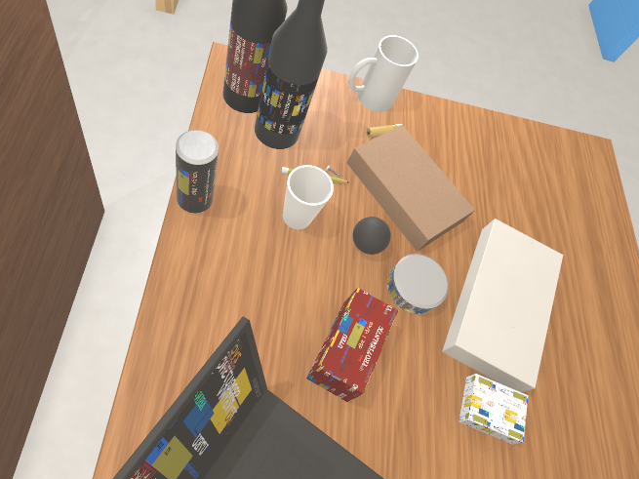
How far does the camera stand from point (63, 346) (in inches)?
51.28

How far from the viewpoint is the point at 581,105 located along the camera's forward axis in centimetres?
227.2

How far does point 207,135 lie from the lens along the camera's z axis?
2.036 ft

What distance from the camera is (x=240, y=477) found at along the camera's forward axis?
22.54 inches

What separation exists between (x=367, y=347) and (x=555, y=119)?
77.19 inches

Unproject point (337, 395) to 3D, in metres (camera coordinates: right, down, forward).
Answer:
(0.023, 0.203, 0.649)

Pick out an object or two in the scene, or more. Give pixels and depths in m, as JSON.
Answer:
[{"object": "ball", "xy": [372, 235], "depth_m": 0.712}, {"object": "battery", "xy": [380, 130], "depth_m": 0.852}, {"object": "box", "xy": [410, 186], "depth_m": 0.781}]

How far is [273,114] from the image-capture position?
733 mm

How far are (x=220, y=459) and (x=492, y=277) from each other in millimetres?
454

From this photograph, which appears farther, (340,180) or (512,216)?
(512,216)

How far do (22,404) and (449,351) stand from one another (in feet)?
3.229

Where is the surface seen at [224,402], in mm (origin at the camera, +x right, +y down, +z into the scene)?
(-97, 167, 508)

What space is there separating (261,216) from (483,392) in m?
0.396

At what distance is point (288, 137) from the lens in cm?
77.9

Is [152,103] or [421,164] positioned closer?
[421,164]

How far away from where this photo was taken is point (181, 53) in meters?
1.842

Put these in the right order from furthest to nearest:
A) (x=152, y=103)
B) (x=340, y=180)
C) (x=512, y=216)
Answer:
(x=152, y=103)
(x=512, y=216)
(x=340, y=180)

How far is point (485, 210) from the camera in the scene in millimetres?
853
